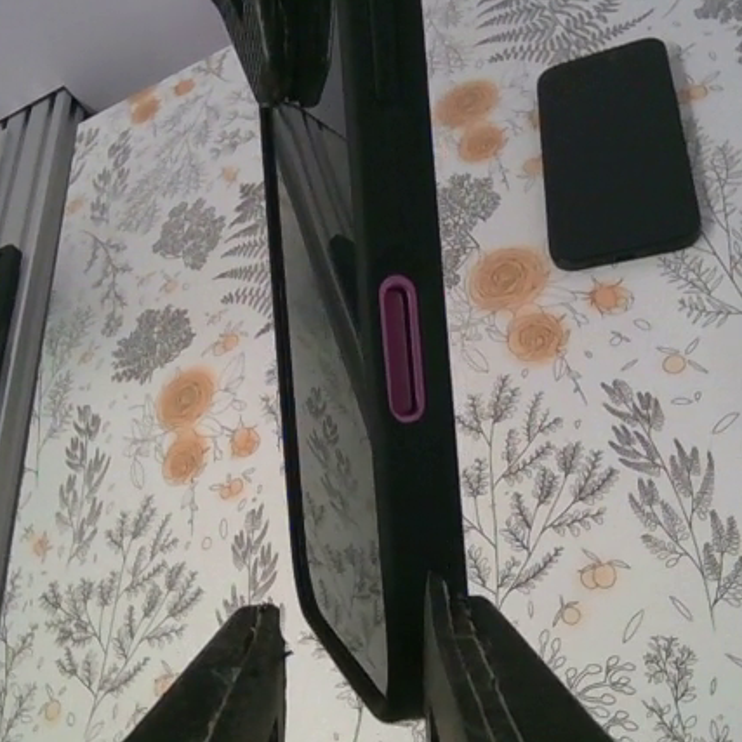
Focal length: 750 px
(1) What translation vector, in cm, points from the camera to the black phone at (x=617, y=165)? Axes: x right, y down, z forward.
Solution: (13.7, -11.1, 38.5)
